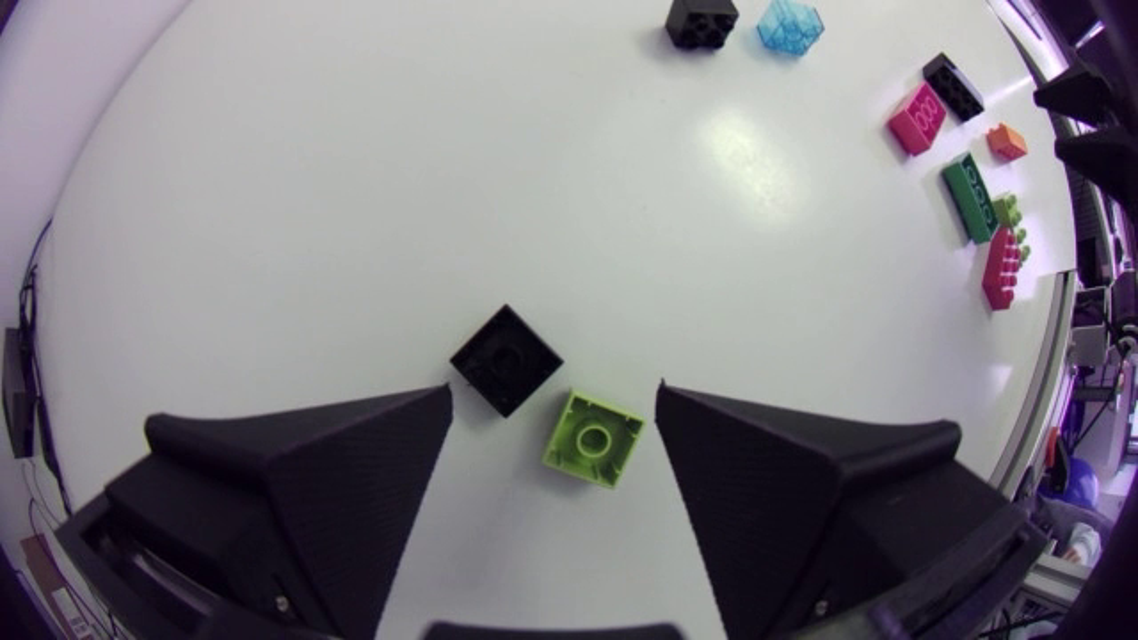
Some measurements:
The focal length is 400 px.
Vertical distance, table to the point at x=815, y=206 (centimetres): 0
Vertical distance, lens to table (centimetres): 17
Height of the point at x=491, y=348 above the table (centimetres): 2
